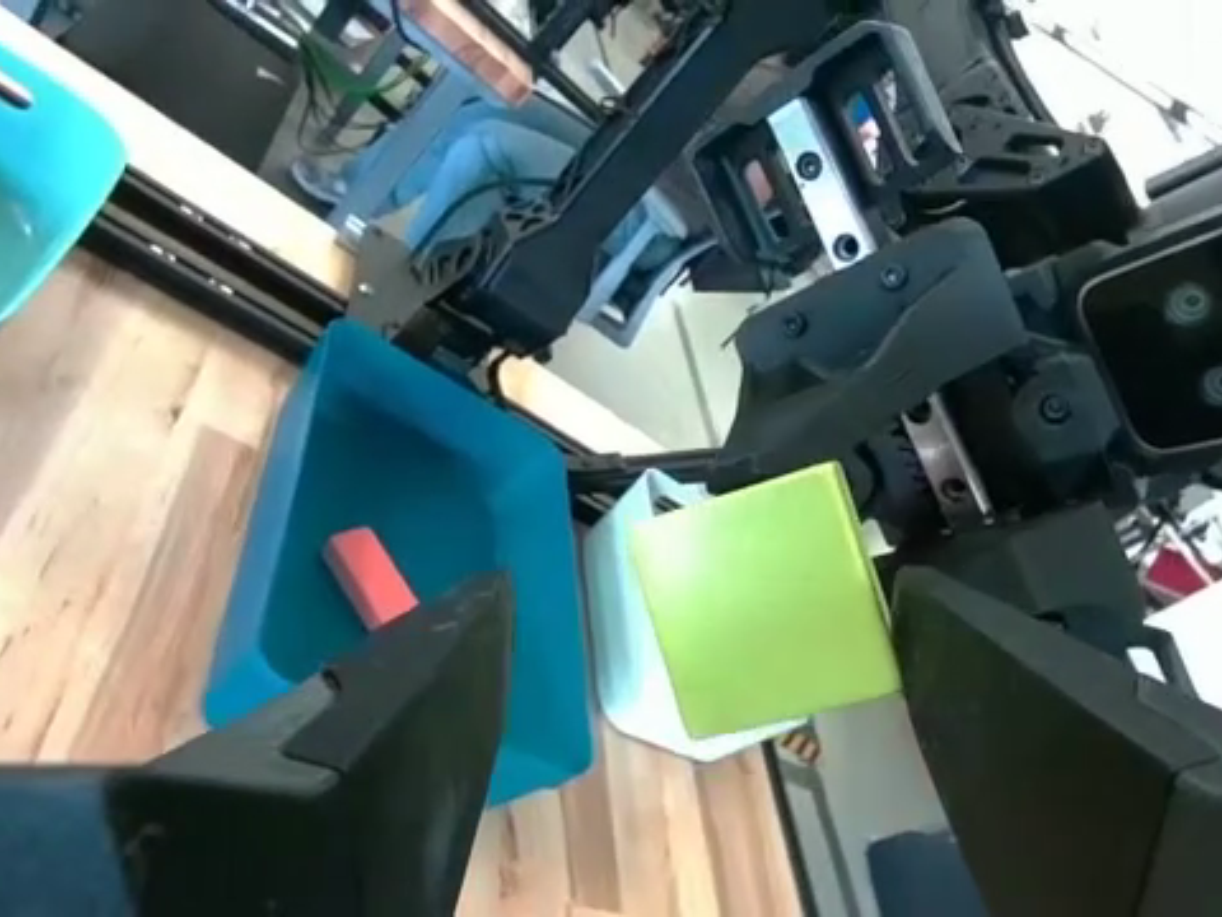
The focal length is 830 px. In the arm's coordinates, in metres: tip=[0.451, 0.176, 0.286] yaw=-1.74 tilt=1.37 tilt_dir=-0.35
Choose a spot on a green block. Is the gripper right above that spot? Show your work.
Green block: pixel (754, 571)
Where the gripper would land: (715, 609)
Error right in the image ≈ 0.001 m
Error up in the image ≈ 0.002 m
Image right, in the arm's axes = (cos(yaw), sin(yaw)) = (cos(-1.74), sin(-1.74)) = (-0.168, -0.986)
Image up, in the arm's axes = (-sin(yaw), cos(yaw)) = (0.986, -0.168)
Move = error right × image right + error up × image up = 0.001 × (-0.168, -0.986) + 0.002 × (0.986, -0.168) = (0.002, -0.001) m
New position = tip + move = (0.451, 0.176) + (0.002, -0.001) = (0.453, 0.175) m
Distance to move = √(0.002² + (-0.001)²) = 0.002 m
Lined up (within 0.02 m)? 0.002 < 0.02, so yes
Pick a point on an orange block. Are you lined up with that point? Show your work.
Orange block: pixel (355, 551)
Where the gripper would land: (715, 609)
Error right in the image ≈ 0.022 m (as if seen from straight overhead; perspective puts the point's pixel left of the landing spot)
Error up in the image ≈ 0.268 m
Image right, in the arm's axes = (cos(yaw), sin(yaw)) = (cos(-1.74), sin(-1.74)) = (-0.168, -0.986)
Image up, in the arm's axes = (-sin(yaw), cos(yaw)) = (0.986, -0.168)
Move = error right × image right + error up × image up = 0.022 × (-0.168, -0.986) + 0.268 × (0.986, -0.168) = (0.261, -0.067) m
New position = tip + move = (0.451, 0.176) + (0.261, -0.067) = (0.712, 0.109) m
Distance to move = √(0.261² + (-0.067)²) = 0.269 m
Lined up (within 0.02 m)? 0.269 ≥ 0.02, so no
